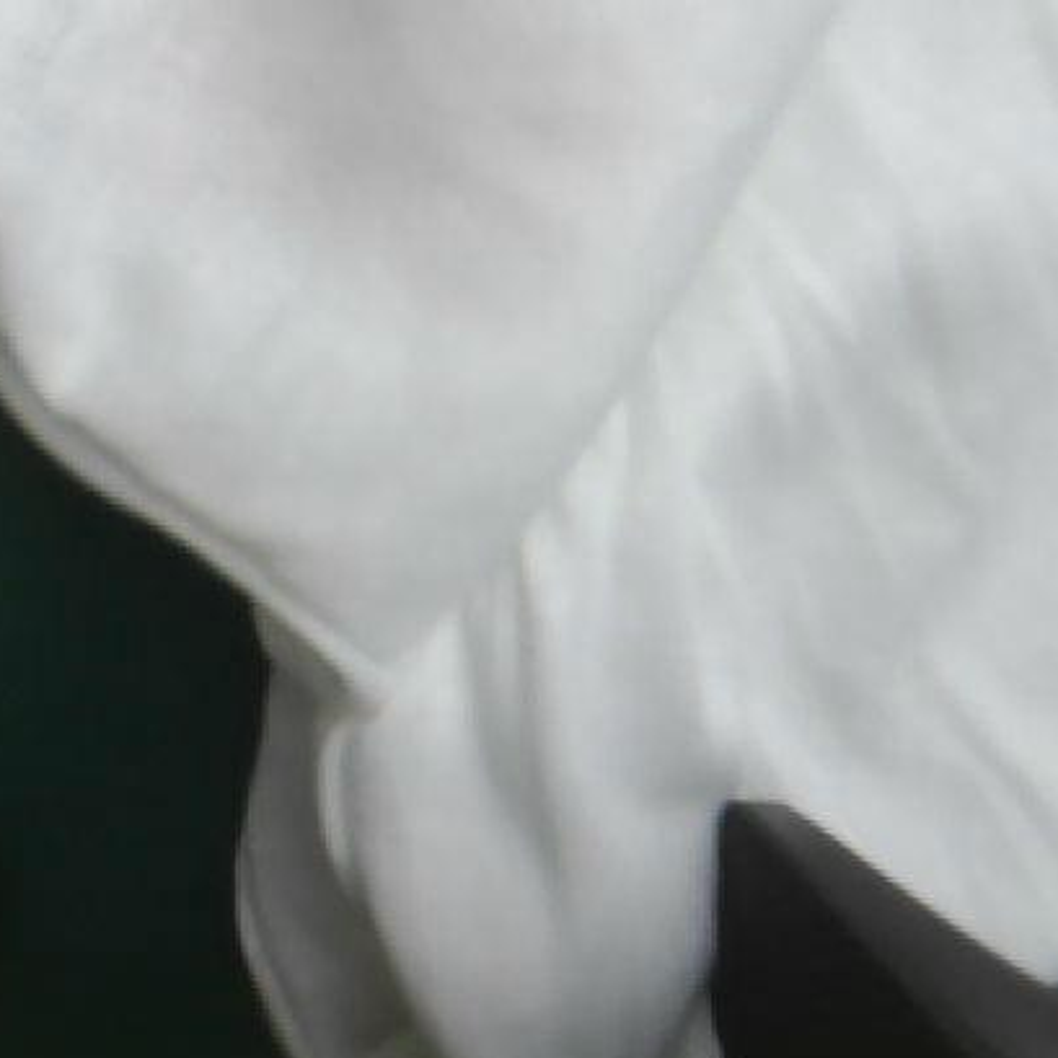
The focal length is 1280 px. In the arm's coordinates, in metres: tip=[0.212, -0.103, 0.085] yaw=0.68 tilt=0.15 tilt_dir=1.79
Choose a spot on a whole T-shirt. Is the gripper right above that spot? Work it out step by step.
Whole T-shirt: pixel (655, 389)
Where the gripper would land: (360, 893)
Error right in the picture: about 0.026 m
Error up in the picture: about 0.046 m
Picture right, in the arm's axes = (cos(yaw), sin(yaw)) = (cos(0.68), sin(0.68)) = (0.778, 0.629)
Picture up, in the arm's axes = (-sin(yaw), cos(yaw)) = (-0.629, 0.778)
Move = error right * picture right + error up * picture up = 0.026 * (0.778, 0.629) + 0.046 * (-0.629, 0.778) = (-0.009, 0.052) m
Goal = tip + move = (0.212, -0.103) + (-0.009, 0.052) = (0.203, -0.051) m
Distance to move = sqrt((-0.009)^2 + 0.052^2) = 0.053 m
Lined up (within 0.02 m)? 0.053 >= 0.02, so no
